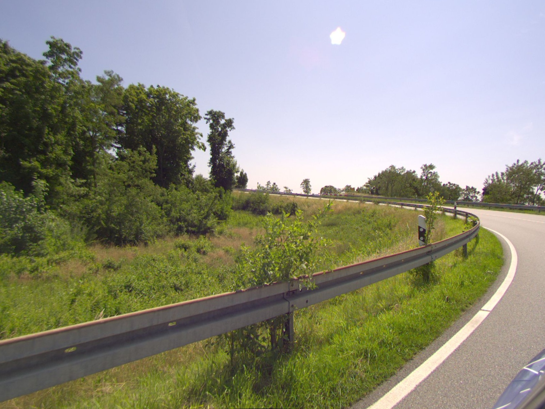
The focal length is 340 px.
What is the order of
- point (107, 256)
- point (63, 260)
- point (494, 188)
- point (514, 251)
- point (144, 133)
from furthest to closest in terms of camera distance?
1. point (494, 188)
2. point (144, 133)
3. point (107, 256)
4. point (63, 260)
5. point (514, 251)

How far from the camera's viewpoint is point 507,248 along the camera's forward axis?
1126cm

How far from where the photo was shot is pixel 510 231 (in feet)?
54.2

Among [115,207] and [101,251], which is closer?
[101,251]

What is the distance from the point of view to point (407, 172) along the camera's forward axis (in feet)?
221

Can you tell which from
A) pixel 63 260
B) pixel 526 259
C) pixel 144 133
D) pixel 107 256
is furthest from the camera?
pixel 144 133

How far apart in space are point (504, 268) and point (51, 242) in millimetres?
21906

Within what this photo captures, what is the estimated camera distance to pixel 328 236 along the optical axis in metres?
34.8

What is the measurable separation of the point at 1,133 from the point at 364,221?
115 feet

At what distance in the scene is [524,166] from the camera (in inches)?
1584

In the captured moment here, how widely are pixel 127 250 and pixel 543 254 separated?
20227 millimetres

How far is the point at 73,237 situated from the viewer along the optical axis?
21130 mm

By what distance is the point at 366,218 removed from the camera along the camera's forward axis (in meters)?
38.0

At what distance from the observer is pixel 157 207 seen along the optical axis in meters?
31.9

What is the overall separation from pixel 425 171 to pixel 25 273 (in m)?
62.2

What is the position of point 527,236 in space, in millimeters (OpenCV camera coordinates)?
(10676, 1282, 14499)

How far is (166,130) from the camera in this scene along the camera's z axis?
133 ft

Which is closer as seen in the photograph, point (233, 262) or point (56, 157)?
point (233, 262)

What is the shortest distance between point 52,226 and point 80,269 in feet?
19.7

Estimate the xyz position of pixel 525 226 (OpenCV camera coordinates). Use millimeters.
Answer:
(13733, 1148, 18851)

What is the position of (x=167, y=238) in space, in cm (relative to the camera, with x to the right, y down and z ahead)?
(-876, 275, 2796)

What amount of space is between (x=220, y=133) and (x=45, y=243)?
128ft

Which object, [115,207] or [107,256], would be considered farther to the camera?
[115,207]
